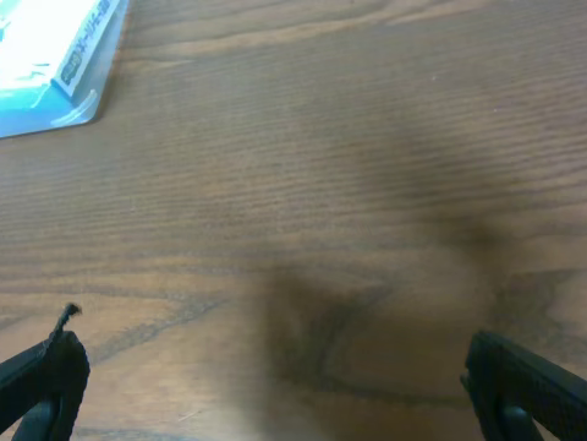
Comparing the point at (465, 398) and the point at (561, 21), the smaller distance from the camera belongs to the point at (465, 398).
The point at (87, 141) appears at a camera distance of 26.6 cm.
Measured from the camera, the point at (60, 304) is 21.1 cm away.
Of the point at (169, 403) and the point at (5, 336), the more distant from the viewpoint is the point at (5, 336).
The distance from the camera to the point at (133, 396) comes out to 18.2 cm.
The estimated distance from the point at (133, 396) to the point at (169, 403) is 1.9 cm.
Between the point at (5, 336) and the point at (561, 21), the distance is 36.7 cm.
